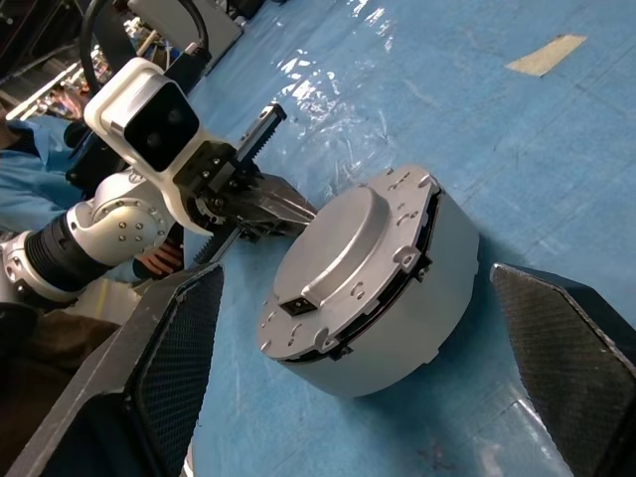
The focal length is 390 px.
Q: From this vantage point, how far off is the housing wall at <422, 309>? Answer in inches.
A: 4.9 in
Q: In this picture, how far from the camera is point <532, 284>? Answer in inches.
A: 3.3 in
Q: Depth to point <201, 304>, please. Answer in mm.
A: 83 mm
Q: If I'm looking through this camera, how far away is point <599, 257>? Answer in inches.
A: 5.2 in
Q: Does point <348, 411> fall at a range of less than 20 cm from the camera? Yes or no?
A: yes
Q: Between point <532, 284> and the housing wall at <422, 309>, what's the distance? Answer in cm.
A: 4.4 cm
